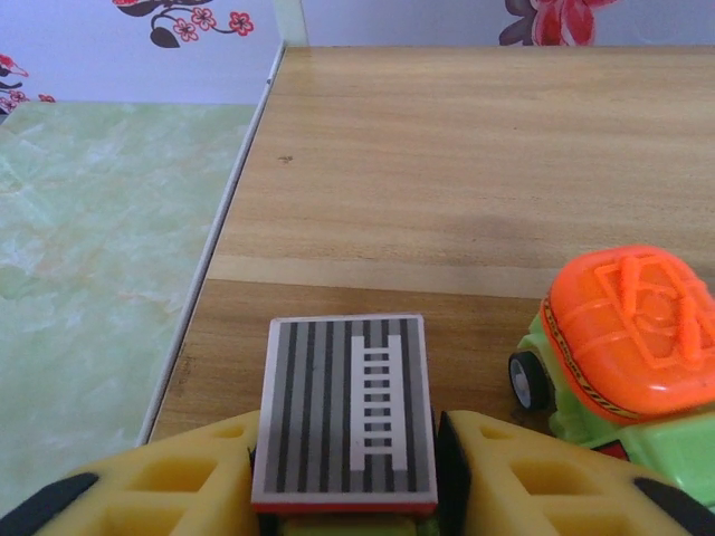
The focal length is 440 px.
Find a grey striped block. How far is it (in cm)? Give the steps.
Location: (346, 432)
Endpoints: (336, 317), (345, 503)
Size in pixels = √((345 − 336)² + (503 − 317)²) = 186 px
Physical size ≈ 2.9 cm
Distance = focal length × physical size / size in pixels = 440 × 2.9 / 186 = 6.9 cm
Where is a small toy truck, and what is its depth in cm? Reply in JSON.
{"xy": [617, 352], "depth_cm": 7.0}
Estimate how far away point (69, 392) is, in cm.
27.7
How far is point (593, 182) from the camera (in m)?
0.135
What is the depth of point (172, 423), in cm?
10.3
